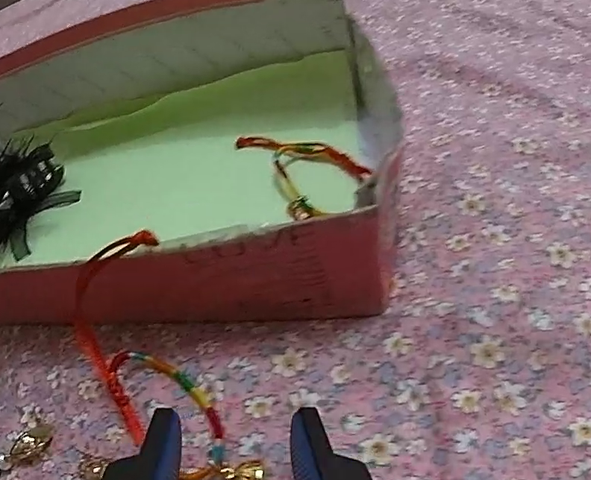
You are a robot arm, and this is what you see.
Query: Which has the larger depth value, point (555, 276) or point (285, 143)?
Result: Point (285, 143).
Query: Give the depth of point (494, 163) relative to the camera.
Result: 19.7 cm.
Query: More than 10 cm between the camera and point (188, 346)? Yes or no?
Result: Yes.
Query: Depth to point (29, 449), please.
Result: 14.1 cm.
